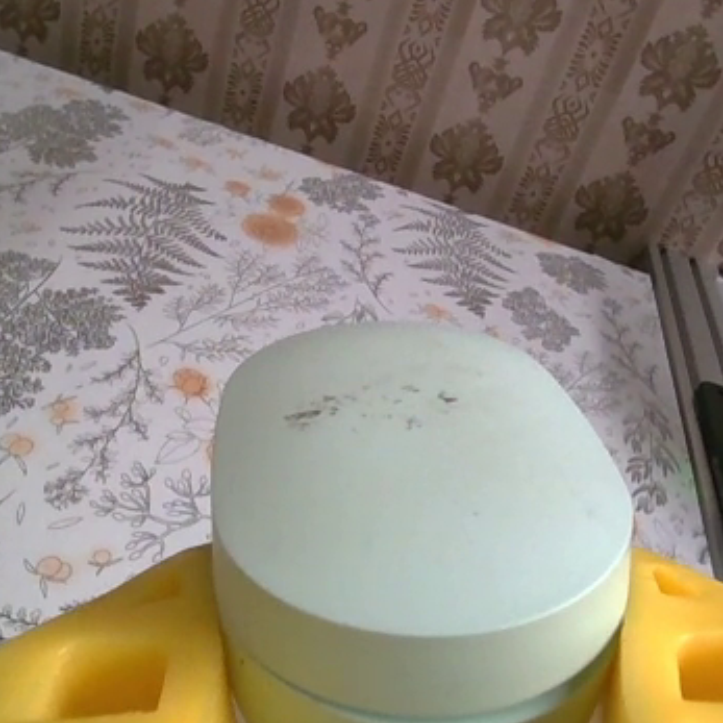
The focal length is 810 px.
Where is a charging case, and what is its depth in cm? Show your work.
Location: (426, 528)
Edge pixels: (213, 560), (630, 560)
Size in the image = 630 − 213 = 417 px
Physical size ≈ 3.4 cm
Depth = focal length × physical size ÷ size in the image = 810 × 3.4 ÷ 417 = 6.6 cm
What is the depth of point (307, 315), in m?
0.512
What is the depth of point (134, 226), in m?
0.535
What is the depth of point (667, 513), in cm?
46.1
